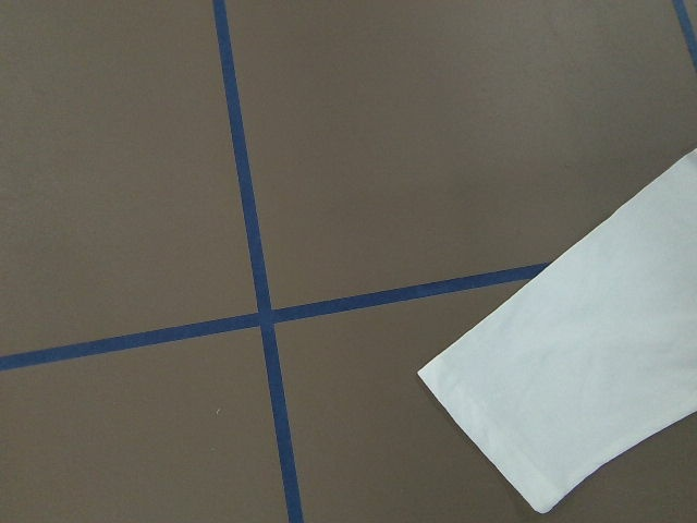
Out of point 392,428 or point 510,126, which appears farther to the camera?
point 510,126

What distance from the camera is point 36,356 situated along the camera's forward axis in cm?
36.0

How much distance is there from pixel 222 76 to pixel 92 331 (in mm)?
221

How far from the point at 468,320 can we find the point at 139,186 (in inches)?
10.65

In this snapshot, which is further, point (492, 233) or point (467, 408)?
point (492, 233)

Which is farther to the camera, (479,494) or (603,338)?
(603,338)

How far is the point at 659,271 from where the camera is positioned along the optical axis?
1.306 ft

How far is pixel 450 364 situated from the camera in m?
0.376

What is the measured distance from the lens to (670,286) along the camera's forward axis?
396 mm

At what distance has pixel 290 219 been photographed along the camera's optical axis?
390 mm

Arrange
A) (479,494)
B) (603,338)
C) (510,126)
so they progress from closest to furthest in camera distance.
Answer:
(479,494) → (603,338) → (510,126)

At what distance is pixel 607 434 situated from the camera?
0.372m

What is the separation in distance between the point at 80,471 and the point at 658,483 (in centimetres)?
41.3

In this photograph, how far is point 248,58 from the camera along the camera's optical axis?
1.352 ft

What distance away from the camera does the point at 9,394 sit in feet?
1.165

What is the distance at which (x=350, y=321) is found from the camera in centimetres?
37.8

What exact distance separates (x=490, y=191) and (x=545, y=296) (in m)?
0.092

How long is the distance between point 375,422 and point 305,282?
114 millimetres

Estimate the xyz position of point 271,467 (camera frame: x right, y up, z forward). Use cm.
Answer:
(-5.4, -14.3, 35.6)

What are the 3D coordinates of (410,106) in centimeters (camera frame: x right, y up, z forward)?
(5.0, 12.9, 41.2)

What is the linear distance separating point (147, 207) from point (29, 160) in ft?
0.321

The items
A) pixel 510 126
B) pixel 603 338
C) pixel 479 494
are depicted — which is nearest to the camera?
pixel 479 494

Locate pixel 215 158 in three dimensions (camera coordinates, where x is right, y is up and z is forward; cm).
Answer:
(-10.4, 8.3, 39.5)
